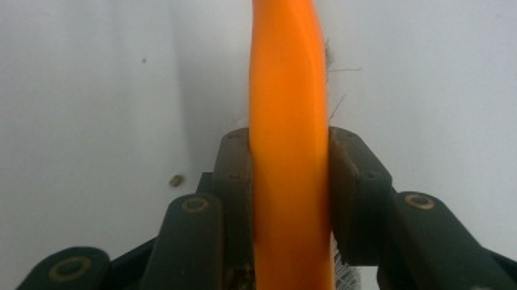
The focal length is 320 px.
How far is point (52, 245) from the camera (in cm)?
11.6
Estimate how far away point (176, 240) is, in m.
0.062
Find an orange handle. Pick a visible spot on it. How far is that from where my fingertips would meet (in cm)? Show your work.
Where the fingertips would meet: at (289, 183), depth ≈ 11.2 cm
Orange handle: at (287, 62), depth ≈ 7.9 cm
Forward = object depth - fingertip depth = 7.9 - 11.2 = -3.3 cm
Right of the fingertips ≈ -0.3 cm
Down from the fingertips ≈ -3.2 cm
Total distance = √(forward² + right² + down²) = √((-3.3)² + (-0.3)² + (-3.2)²) = 4.6 cm
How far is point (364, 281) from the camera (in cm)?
15.5
